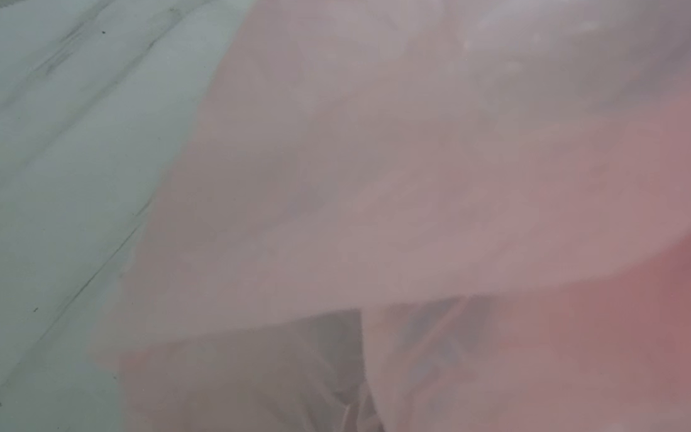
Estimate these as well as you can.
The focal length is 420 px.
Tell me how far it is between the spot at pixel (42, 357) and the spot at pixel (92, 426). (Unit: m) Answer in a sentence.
The distance separating the spot at pixel (42, 357) and the spot at pixel (92, 426) is roughly 0.052 m.
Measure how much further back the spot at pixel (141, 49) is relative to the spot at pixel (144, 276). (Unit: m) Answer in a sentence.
Measured from the camera, the spot at pixel (141, 49) sits behind the spot at pixel (144, 276) by 0.088 m.
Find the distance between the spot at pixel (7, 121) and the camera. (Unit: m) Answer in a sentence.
Measured from the camera, the spot at pixel (7, 121) is 0.388 m away.
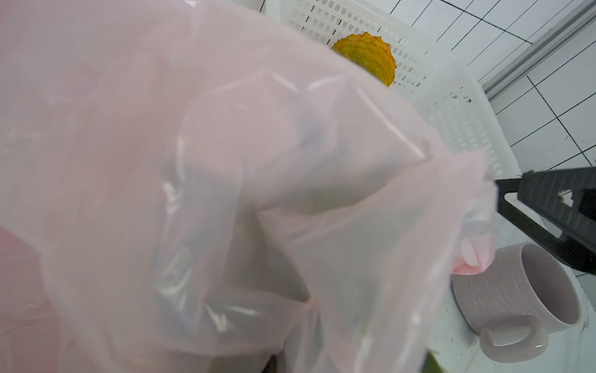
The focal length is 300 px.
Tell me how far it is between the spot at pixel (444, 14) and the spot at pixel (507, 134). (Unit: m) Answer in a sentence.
The distance separating the spot at pixel (444, 14) and the spot at pixel (507, 134) is roughly 0.349 m.
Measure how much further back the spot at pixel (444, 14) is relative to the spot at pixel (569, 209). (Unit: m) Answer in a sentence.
Measured from the camera, the spot at pixel (444, 14) sits behind the spot at pixel (569, 209) by 0.398 m.
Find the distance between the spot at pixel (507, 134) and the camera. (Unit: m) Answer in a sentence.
Measured from the camera, the spot at pixel (507, 134) is 0.756 m away.
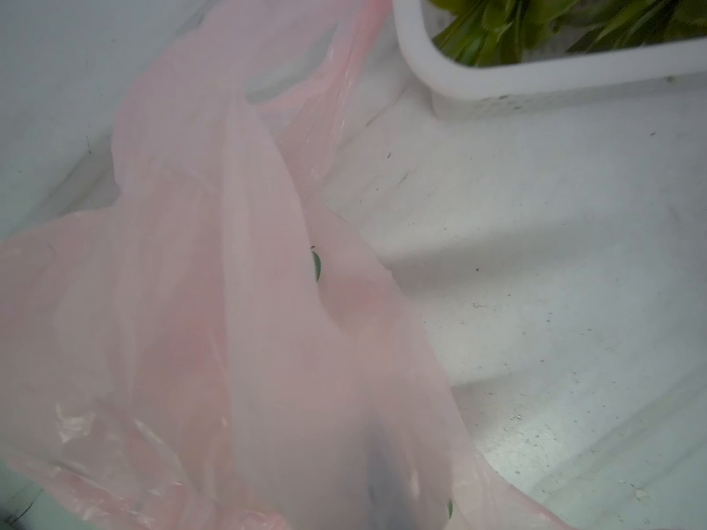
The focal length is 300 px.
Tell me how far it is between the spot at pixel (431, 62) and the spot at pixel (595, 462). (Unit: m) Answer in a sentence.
The distance separating the spot at pixel (431, 62) and the spot at pixel (595, 462) is roughly 0.279 m.
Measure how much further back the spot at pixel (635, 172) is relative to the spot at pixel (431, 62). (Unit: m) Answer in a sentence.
Measured from the camera, the spot at pixel (635, 172) sits behind the spot at pixel (431, 62) by 0.082 m.
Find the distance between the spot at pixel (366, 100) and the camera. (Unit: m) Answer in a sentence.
Measured from the camera, the spot at pixel (366, 100) is 0.237 m away.
